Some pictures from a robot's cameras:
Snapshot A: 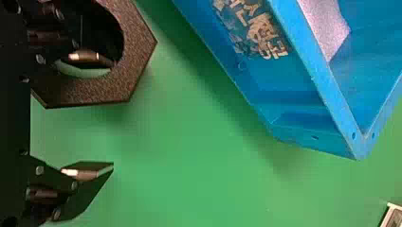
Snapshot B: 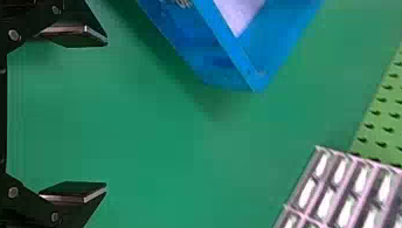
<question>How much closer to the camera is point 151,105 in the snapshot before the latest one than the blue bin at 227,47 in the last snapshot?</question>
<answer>2.1 inches</answer>
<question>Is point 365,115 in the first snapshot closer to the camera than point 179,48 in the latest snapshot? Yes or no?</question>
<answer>Yes</answer>
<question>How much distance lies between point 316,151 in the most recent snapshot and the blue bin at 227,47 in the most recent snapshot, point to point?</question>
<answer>17.3 inches</answer>
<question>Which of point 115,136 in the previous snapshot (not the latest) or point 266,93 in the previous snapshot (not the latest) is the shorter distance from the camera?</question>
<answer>Point 115,136 in the previous snapshot (not the latest)</answer>
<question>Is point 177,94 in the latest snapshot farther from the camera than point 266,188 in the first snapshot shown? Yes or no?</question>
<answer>Yes</answer>
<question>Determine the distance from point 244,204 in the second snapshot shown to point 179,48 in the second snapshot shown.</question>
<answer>12.4 inches</answer>
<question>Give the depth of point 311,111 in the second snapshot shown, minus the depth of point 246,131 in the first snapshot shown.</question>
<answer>11.6 inches</answer>
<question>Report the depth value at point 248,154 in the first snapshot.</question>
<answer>10.3 inches</answer>
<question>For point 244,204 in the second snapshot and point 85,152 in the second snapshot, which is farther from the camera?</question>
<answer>Point 244,204 in the second snapshot</answer>
